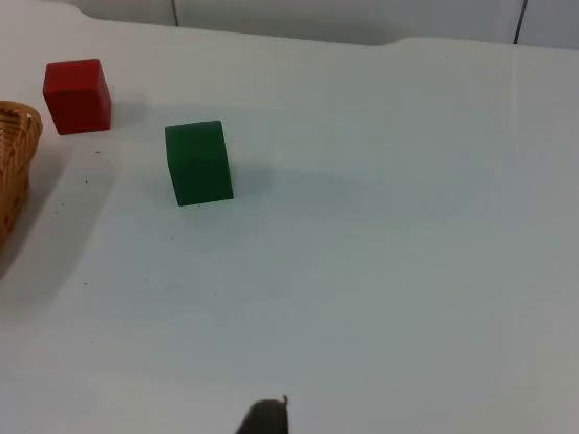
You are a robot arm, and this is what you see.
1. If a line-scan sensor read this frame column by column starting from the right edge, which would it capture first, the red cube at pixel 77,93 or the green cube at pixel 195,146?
The green cube.
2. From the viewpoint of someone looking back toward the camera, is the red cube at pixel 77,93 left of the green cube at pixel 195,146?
No.
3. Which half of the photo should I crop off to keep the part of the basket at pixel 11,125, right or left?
Right.
